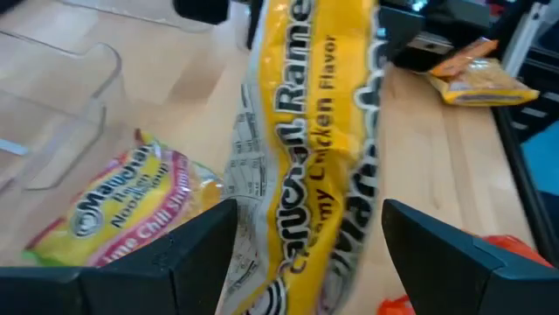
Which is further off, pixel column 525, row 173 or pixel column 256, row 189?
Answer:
pixel column 525, row 173
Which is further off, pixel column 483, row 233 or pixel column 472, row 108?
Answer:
pixel column 472, row 108
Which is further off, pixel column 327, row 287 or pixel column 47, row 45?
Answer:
pixel column 47, row 45
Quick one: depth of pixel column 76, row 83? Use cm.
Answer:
33
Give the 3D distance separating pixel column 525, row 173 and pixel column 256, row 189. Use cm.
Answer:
45
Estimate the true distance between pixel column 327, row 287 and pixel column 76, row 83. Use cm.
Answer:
38
